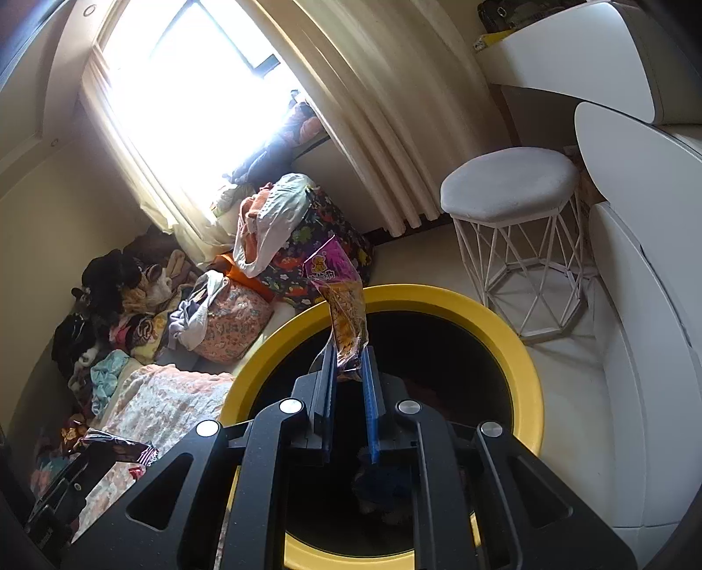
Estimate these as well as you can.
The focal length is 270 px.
What distance separates the spot at pixel <286, 309> from the camera?
a) 61.3in
b) 134.7in
c) 295.8in
d) 649.5in
a
What distance separates the spot at pixel <297, 131> from the camera?
a) 193.0in
b) 22.1in
c) 93.7in
d) 45.5in
d
What distance separates the spot at pixel <498, 390> from the camera?
a) 2.1in
b) 3.9in
c) 7.2in
d) 1.1in
c
What distance separates the spot at pixel <467, 455> from the camera?
a) 1.7in
b) 5.3in
c) 2.5in
d) 3.6in
c
